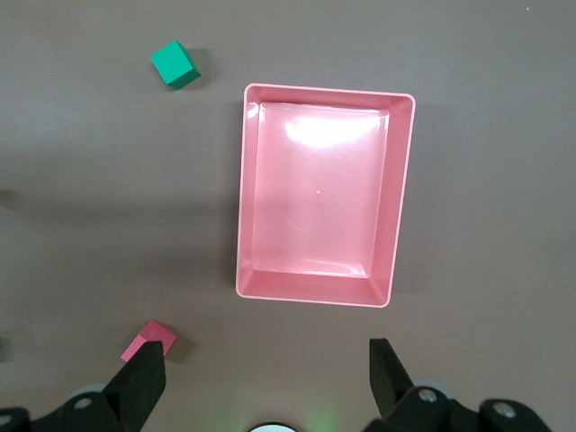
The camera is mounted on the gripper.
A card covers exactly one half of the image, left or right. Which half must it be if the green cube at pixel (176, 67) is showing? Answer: right
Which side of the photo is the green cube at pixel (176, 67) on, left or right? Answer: left
